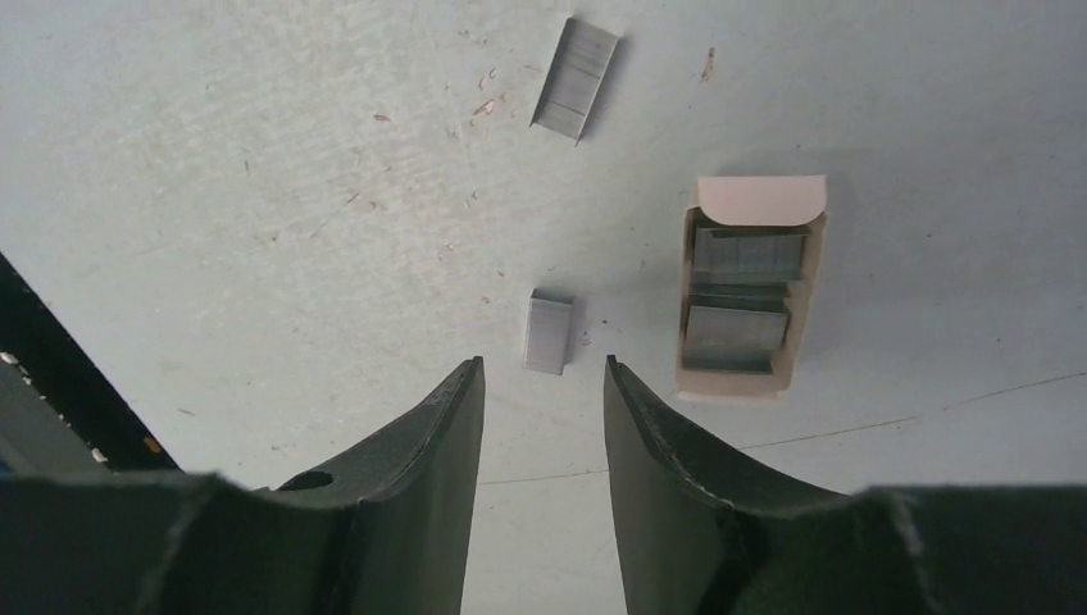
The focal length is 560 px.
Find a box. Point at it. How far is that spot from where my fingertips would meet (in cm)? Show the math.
Where the fingertips would meet: pixel (542, 370), depth ≈ 14.9 cm
Box: pixel (741, 201), depth ≈ 12.7 cm
Forward = object depth - fingertip depth = 12.7 - 14.9 = -2.2 cm
Right of the fingertips ≈ 4.6 cm
Down from the fingertips ≈ -4.1 cm
Total distance = √(forward² + right² + down²) = √((-2.2)² + 4.6² + (-4.1)²) = 6.5 cm
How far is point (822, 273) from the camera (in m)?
0.149
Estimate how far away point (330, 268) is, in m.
0.174
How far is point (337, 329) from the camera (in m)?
0.186
